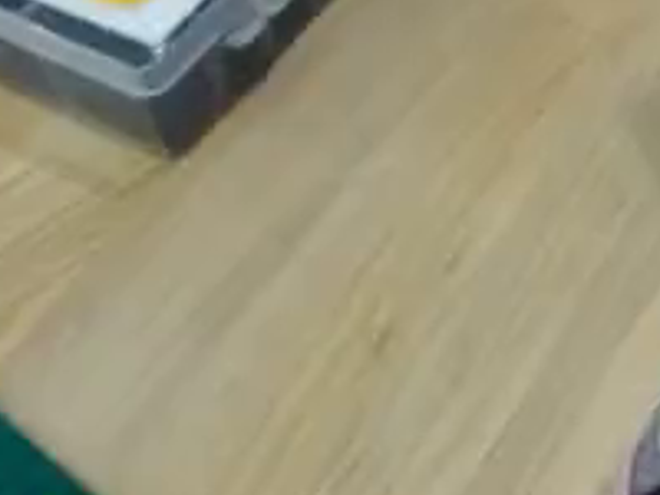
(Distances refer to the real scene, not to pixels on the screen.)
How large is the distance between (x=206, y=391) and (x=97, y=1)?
11.3cm

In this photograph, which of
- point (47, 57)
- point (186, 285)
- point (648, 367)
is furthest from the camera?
point (47, 57)

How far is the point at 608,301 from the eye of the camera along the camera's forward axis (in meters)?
0.305

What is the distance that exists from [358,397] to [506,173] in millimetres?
82

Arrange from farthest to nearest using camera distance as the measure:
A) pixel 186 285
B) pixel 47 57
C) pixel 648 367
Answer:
pixel 47 57
pixel 186 285
pixel 648 367

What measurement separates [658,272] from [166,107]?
0.142 metres

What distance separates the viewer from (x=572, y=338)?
30.0cm

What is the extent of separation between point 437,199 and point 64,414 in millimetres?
113

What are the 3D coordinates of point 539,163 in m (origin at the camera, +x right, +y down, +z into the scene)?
(0.059, -0.024, 0.338)

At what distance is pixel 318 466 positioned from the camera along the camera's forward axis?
289mm

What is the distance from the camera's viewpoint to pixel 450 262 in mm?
321

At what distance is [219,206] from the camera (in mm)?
345

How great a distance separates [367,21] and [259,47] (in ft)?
0.124

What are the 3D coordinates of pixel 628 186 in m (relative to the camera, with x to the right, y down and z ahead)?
(0.083, -0.017, 0.329)

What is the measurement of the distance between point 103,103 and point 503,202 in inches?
4.53

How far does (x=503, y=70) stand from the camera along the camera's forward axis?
0.363 metres

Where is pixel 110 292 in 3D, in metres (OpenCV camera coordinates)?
(-0.057, 0.012, 0.332)

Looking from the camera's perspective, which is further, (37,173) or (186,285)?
(37,173)

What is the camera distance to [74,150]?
1.200 feet

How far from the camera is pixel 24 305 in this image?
333mm

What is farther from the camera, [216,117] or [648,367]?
[216,117]

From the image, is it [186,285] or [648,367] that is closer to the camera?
[648,367]

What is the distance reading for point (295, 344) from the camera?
31.2 cm
